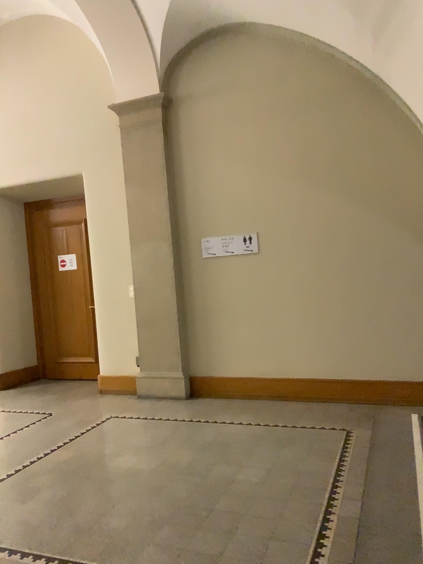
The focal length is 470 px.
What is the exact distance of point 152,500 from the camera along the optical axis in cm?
287

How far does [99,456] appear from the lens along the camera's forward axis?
3600 millimetres

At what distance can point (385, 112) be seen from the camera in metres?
4.31

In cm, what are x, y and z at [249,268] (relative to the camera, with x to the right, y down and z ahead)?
(40, -7, 491)

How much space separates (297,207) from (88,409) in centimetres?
299

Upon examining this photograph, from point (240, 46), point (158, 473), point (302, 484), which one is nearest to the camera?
point (302, 484)

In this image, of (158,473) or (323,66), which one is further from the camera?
(323,66)

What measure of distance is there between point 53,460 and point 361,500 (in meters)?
2.25

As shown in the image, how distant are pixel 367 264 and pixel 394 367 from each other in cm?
100

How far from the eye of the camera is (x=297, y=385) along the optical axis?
4.73 meters

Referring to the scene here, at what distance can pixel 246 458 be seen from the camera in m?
3.40

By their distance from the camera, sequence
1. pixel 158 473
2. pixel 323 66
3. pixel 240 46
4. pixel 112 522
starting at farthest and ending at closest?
pixel 240 46
pixel 323 66
pixel 158 473
pixel 112 522

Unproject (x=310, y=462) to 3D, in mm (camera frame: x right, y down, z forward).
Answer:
(691, 1290, 3229)

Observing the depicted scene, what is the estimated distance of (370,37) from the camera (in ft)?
11.4

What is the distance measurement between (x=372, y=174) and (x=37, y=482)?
3790 mm

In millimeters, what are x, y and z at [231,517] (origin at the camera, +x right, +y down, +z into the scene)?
(116, 1348, 2607)

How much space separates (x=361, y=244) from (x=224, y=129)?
1.85 m

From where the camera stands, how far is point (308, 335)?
15.4 ft

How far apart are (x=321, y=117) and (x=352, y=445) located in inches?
118

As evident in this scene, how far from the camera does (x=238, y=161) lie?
192 inches

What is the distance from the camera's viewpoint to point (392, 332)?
14.4 ft

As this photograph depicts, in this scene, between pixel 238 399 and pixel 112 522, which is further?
pixel 238 399

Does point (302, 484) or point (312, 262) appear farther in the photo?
point (312, 262)
